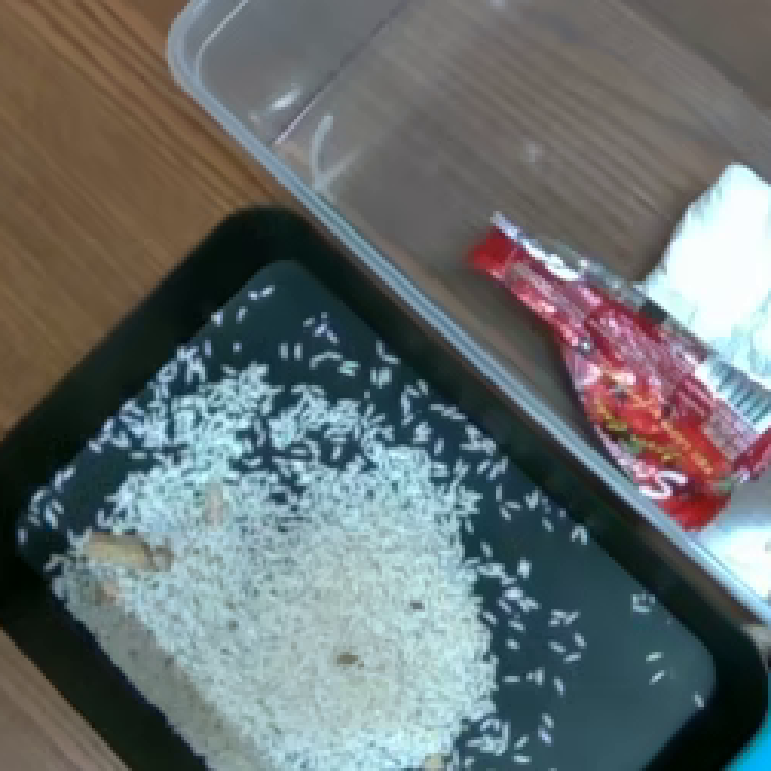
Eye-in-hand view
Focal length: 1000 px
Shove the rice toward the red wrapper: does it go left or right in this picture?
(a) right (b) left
(a)
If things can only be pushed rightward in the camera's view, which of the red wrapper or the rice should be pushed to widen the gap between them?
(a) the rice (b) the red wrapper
(b)
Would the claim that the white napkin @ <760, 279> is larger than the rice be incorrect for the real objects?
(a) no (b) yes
(b)
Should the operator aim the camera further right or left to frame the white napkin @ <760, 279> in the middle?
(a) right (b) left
(a)
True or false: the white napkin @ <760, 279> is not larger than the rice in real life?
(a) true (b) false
(a)
